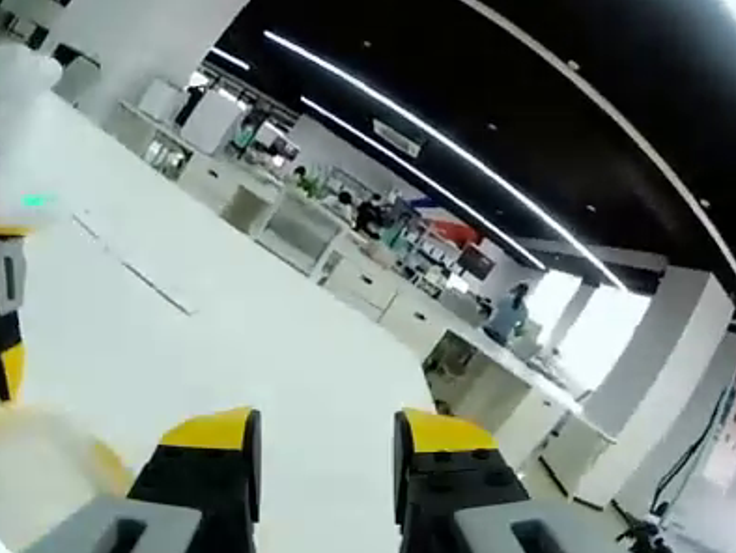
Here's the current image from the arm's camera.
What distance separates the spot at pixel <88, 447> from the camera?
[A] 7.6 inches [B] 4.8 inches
A
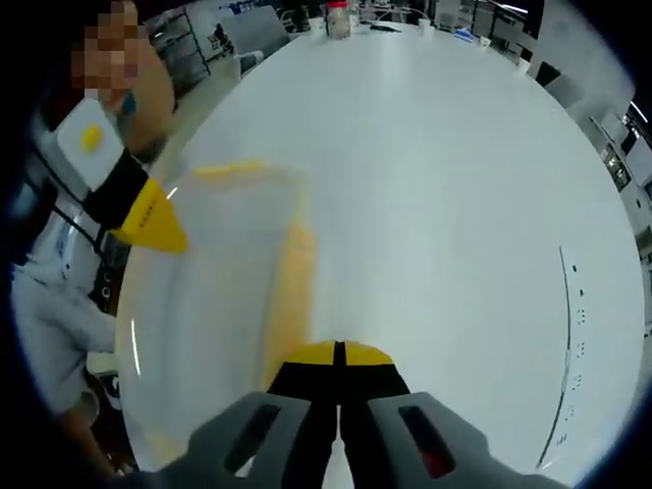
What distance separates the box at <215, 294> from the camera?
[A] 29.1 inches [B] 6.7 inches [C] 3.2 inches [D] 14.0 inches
B
